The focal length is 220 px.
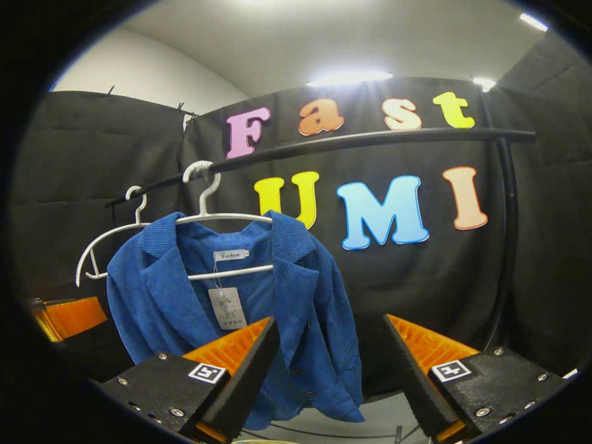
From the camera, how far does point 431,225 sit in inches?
31.39

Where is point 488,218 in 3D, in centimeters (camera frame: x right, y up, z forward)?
(86.6, 1.6, 69.9)

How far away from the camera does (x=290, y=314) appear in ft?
0.974

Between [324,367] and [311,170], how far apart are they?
963 mm

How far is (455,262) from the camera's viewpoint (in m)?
0.738

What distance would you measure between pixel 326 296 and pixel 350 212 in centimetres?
65.0

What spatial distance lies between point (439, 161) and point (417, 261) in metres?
0.546

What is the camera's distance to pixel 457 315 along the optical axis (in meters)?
0.725

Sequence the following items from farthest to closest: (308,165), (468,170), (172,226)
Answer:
(308,165) → (468,170) → (172,226)

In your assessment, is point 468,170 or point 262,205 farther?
point 262,205

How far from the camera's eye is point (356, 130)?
101.4 cm

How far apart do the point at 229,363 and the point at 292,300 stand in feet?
0.712

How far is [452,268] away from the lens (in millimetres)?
741

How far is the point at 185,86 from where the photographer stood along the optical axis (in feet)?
4.869

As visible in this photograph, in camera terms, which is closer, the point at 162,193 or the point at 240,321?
the point at 240,321

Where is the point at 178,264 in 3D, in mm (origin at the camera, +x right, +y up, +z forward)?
(-159, -63, 253)

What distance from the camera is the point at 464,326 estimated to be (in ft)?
2.302

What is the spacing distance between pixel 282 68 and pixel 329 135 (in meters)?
2.093

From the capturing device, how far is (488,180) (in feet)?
2.319

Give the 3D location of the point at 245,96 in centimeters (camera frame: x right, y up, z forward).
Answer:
(-84.8, 213.6, 272.6)

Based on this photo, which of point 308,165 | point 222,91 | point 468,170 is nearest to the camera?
point 468,170

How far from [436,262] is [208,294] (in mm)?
870

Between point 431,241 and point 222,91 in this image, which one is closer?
point 431,241
